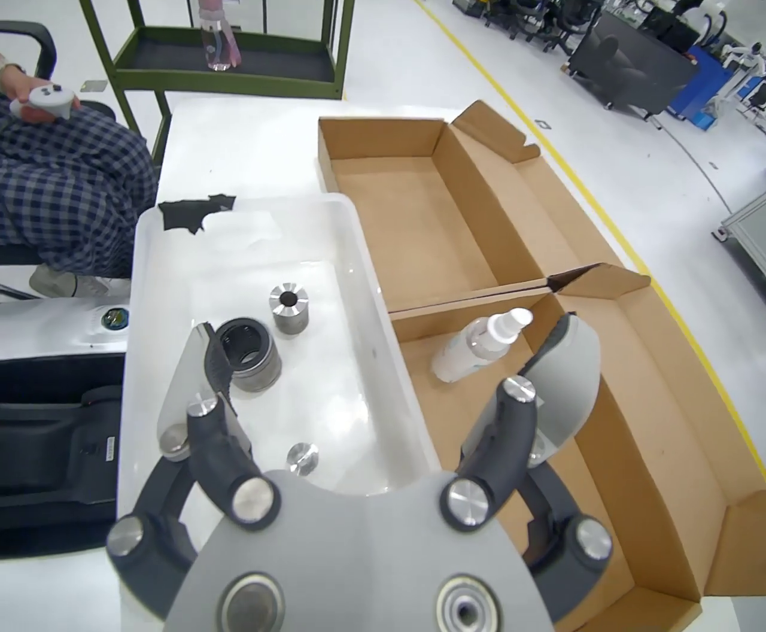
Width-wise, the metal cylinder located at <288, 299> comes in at 0.035 metres.
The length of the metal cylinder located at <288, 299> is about 0.055 metres.
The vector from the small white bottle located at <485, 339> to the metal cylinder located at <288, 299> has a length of 0.190 metres.
